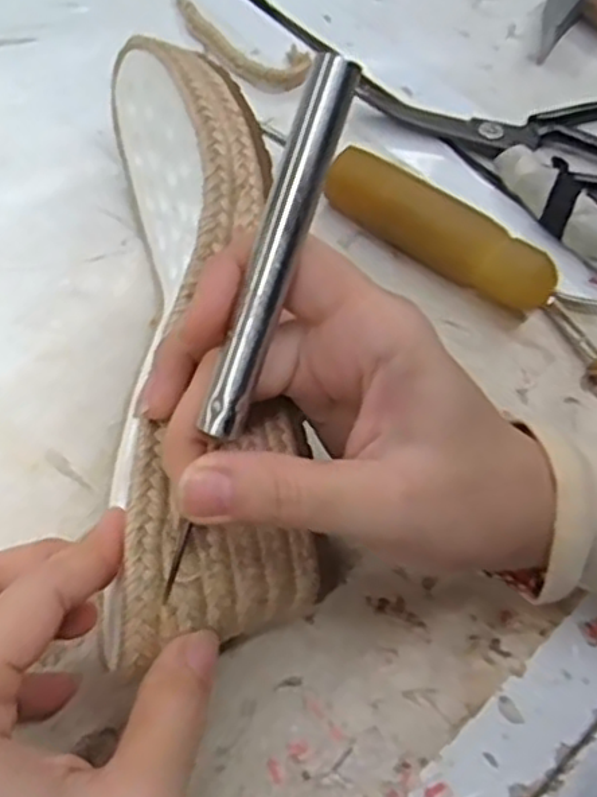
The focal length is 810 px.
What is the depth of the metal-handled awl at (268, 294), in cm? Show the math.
Edges: (342, 59), (163, 603)
Physical size ~ 15.2 cm
Apparent size = sqrt((342 - 163)**2 + (603 - 59)**2) = 573 px
Distance from the camera = focal length * physical size / apparent size = 810 * 15.2 / 573 = 21.5 cm
